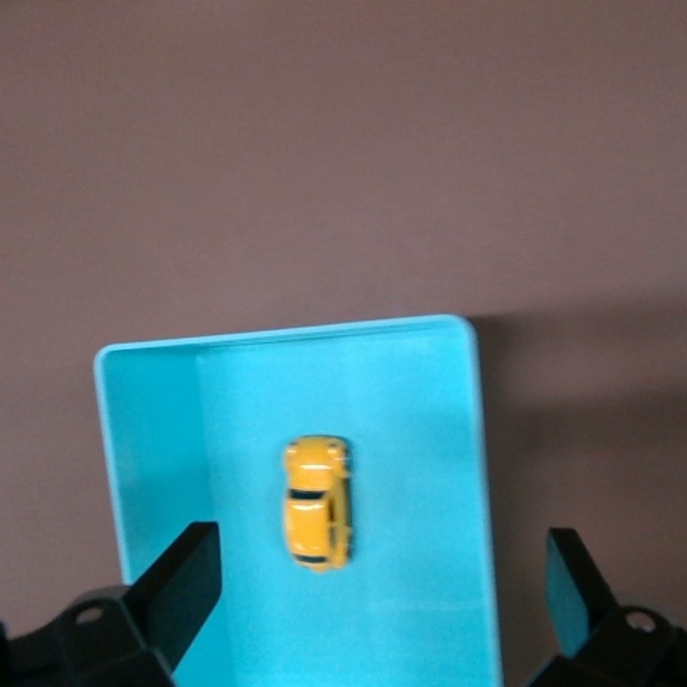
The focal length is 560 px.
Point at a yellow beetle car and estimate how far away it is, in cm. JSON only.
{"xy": [318, 508], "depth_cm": 40.8}
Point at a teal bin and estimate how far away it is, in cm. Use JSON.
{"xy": [201, 414], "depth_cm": 45.7}
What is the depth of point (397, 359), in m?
0.43
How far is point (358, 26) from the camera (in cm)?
41.2
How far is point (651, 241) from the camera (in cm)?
39.2
